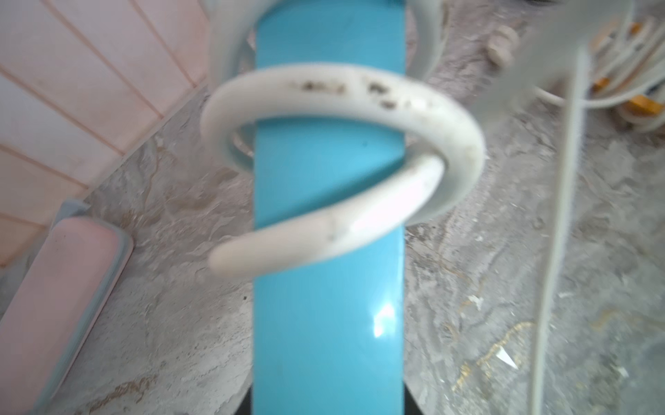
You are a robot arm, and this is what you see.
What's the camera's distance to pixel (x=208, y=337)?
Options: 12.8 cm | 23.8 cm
23.8 cm
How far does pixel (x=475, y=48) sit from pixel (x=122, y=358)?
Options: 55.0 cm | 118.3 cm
55.0 cm
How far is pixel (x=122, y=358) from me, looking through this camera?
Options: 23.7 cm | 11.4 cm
23.7 cm
